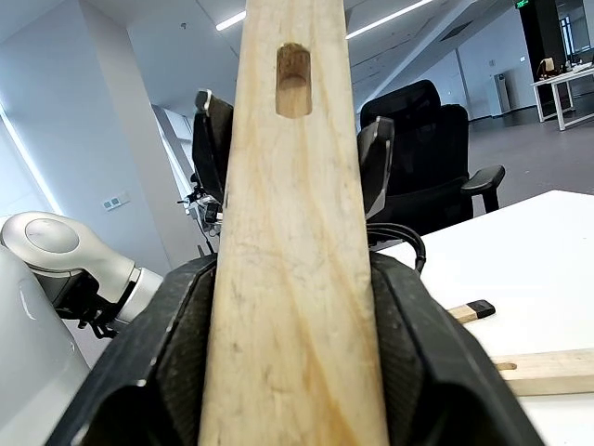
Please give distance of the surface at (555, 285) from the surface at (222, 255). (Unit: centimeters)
47.6 cm
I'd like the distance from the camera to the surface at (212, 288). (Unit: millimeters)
76 mm
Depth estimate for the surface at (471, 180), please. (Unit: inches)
35.6 in
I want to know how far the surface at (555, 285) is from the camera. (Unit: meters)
0.373 m
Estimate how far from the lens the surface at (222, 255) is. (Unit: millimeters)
74 mm
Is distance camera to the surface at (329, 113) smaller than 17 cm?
yep
